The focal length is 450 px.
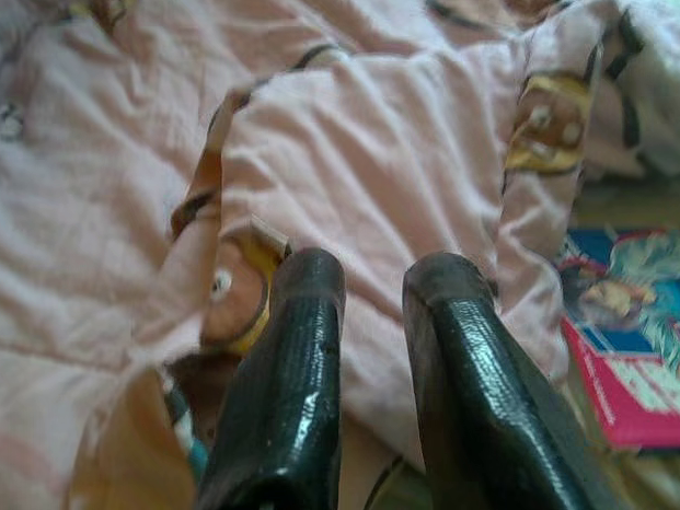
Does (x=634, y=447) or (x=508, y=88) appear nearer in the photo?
(x=634, y=447)

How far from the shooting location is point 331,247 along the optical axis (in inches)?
7.69

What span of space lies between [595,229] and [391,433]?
9.41 inches

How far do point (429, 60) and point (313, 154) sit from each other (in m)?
0.13

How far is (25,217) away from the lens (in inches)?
10.50

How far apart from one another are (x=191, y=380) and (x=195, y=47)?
33.8 centimetres

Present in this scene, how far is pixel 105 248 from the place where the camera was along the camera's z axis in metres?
0.26

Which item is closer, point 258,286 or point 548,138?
point 258,286

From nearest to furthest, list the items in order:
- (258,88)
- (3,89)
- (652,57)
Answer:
(258,88) → (652,57) → (3,89)

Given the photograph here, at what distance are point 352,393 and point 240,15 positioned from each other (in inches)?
16.32

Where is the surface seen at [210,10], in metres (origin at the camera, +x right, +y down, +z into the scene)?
(-0.130, -0.246, 0.439)

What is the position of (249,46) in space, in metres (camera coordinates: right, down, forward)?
(-0.086, -0.198, 0.417)

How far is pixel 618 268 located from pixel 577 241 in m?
0.03

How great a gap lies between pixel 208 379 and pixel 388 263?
0.10 metres

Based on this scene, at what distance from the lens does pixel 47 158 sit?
0.985ft

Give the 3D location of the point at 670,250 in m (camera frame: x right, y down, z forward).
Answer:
(0.242, -0.004, 0.318)

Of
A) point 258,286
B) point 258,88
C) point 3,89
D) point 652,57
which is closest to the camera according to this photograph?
point 258,286

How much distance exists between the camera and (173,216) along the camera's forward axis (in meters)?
0.27

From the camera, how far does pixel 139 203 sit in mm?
283

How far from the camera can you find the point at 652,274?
0.30 metres

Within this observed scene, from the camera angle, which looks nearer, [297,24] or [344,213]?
[344,213]

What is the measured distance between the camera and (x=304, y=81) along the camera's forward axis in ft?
0.89

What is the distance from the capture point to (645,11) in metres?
0.30
